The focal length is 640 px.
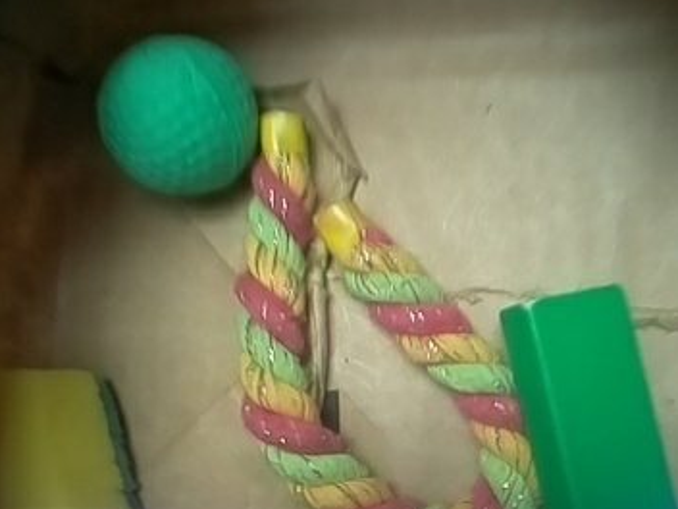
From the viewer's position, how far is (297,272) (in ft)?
0.673

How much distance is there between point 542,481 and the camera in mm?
174

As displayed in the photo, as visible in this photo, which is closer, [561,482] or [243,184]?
[561,482]

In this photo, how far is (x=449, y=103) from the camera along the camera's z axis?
0.216 metres

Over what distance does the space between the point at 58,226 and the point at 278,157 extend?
87 millimetres

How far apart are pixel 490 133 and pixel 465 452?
104 millimetres

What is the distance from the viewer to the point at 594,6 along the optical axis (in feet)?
0.688

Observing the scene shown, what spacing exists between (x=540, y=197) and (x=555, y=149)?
0.055 feet

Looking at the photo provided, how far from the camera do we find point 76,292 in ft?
0.764

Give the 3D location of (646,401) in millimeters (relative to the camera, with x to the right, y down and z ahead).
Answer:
(86, 41, 169)

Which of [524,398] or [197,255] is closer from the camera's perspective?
[524,398]

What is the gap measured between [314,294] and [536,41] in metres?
0.111

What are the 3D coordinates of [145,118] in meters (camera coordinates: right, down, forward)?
(-0.057, -0.040, 0.196)

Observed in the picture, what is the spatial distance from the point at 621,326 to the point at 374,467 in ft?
0.289

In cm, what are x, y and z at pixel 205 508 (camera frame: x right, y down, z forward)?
(-4.6, 8.4, 20.8)

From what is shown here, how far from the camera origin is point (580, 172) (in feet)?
0.665

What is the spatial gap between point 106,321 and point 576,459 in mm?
164

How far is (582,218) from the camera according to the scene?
0.656 ft

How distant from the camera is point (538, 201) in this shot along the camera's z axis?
20.4 cm

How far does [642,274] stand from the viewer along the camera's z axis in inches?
7.55

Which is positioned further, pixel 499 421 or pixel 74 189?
pixel 74 189
